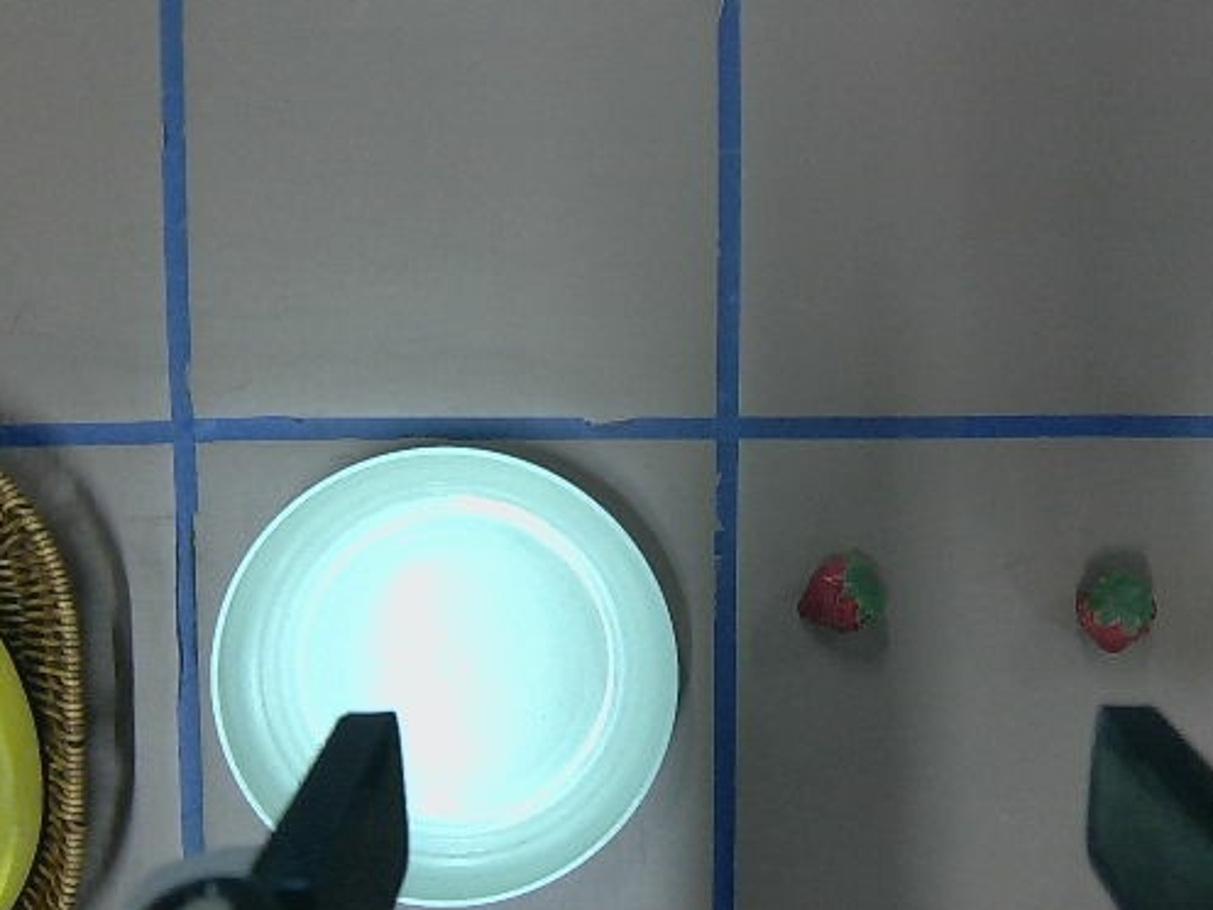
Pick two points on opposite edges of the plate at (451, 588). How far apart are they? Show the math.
Physical size ≈ 19.9 cm
Opposite edges: (246, 556), (648, 783)
Size in the image = √((648 - 246)² + (783 - 556)²) = 462 px
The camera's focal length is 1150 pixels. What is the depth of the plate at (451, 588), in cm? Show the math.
Depth = focal length × physical size / size in the image = 1150 × 19.9 / 462 = 49.5 cm
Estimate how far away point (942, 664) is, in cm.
51.7
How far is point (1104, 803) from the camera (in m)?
0.143
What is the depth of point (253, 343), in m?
0.499
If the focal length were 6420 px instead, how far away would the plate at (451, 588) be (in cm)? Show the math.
Depth = focal length × physical size / size in the image = 6420 × 19.9 / 462 = 276.5 cm
